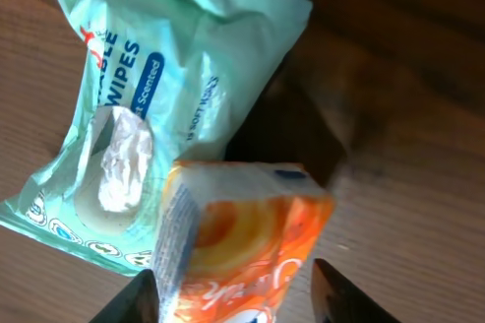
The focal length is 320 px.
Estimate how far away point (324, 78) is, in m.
0.107
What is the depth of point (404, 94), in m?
0.103
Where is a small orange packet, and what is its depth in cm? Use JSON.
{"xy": [243, 250], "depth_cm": 9.2}
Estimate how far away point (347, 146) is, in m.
0.115
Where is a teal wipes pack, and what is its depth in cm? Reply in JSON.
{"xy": [159, 108], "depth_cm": 8.8}
